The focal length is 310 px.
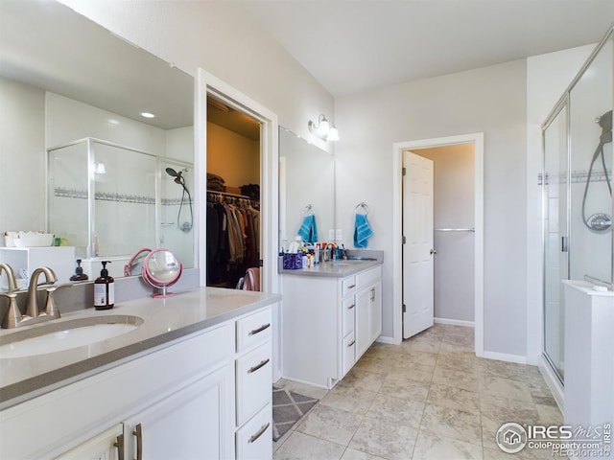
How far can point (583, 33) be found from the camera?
7.93 feet

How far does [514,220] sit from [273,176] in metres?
2.17

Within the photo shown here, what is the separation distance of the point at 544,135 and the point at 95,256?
3334 millimetres

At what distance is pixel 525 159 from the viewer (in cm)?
275

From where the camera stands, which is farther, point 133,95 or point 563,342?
point 563,342

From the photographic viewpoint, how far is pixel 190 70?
1692 mm

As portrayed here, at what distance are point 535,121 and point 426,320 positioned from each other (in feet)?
7.47

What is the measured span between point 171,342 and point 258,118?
1789 millimetres

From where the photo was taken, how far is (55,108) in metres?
1.16

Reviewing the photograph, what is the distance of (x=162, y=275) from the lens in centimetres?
145

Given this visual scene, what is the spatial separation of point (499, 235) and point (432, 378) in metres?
1.41

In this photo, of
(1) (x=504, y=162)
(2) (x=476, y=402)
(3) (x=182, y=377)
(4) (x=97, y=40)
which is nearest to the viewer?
(3) (x=182, y=377)

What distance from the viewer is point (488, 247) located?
2889 millimetres

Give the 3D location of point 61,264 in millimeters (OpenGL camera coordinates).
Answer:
(-916, -127, -1165)

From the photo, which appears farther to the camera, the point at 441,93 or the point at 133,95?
the point at 441,93

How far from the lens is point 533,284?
8.98ft

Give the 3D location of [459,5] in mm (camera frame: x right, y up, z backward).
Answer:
(1023, 1513, -2098)

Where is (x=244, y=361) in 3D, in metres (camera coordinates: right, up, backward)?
(-0.25, -0.53, -1.25)

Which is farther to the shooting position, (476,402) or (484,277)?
(484,277)

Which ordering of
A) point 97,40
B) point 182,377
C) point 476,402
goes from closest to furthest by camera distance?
1. point 182,377
2. point 97,40
3. point 476,402

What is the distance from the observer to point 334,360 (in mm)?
2279

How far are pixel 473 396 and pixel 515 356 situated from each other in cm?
91

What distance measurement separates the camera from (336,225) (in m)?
3.50
